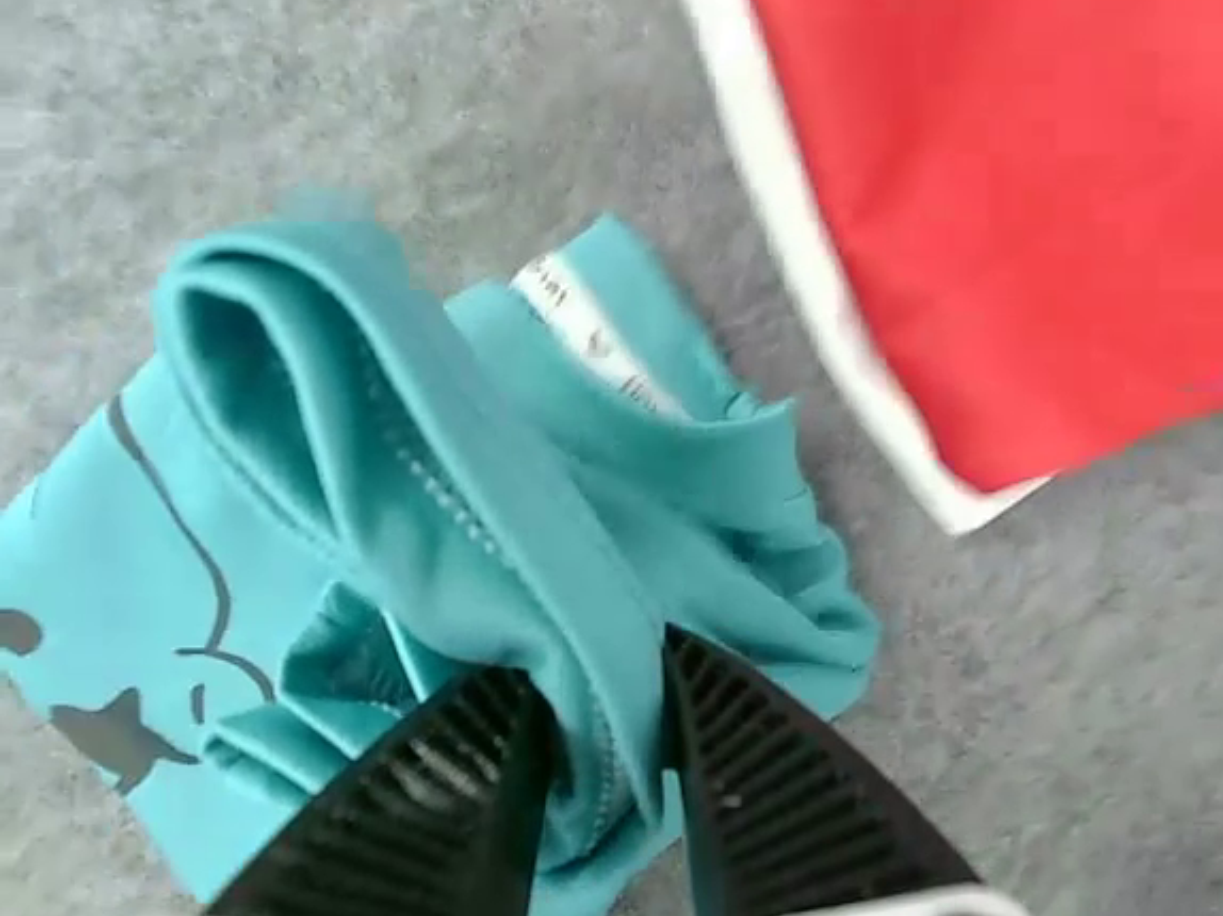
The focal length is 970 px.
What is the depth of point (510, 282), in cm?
21.2
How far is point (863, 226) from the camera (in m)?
0.198
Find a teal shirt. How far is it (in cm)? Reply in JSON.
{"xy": [408, 476], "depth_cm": 11.8}
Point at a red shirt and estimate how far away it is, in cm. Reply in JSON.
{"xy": [1045, 194], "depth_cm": 20.3}
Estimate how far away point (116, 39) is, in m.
0.208
